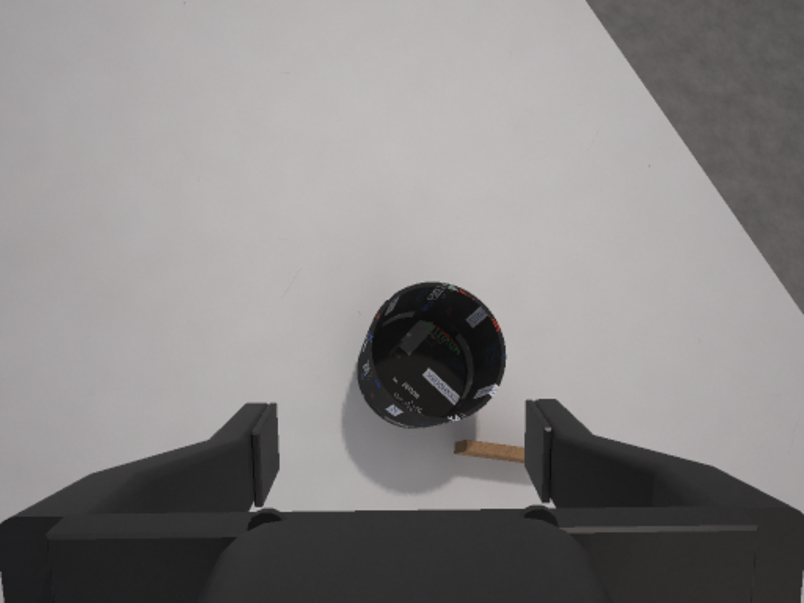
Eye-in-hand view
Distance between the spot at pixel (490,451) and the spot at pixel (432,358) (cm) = 8.4
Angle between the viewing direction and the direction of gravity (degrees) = 20
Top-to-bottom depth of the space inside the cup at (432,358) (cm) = 7.5
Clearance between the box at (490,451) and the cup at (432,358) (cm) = 1.7
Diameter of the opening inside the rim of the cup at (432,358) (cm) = 8.8
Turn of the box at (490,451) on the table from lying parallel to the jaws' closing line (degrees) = 7
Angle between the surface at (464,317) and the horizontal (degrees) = 88
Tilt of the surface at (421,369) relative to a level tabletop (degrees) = 0
